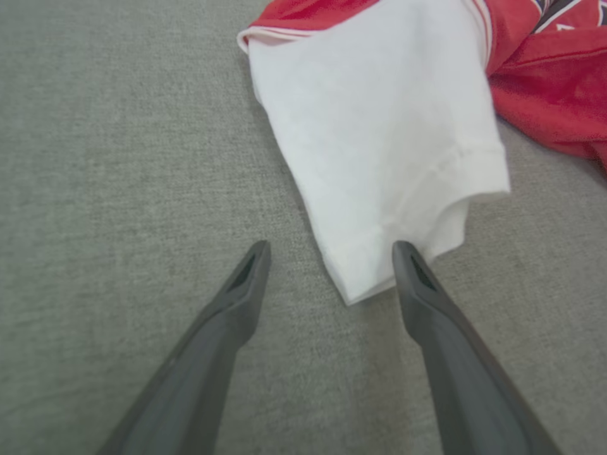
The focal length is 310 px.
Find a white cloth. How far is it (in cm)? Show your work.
Position in the image: (374, 95)
Opposite edges: (291, 171), (494, 120)
Size in pixels = √((494 − 291)² + (171 − 120)²) = 209 px
Actual size ≈ 6.4 cm
Depth = focal length × actual size / size in pixels = 310 × 6.4 / 209 = 9.5 cm
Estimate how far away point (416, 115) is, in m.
0.092
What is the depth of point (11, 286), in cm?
7.6
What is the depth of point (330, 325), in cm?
9.1
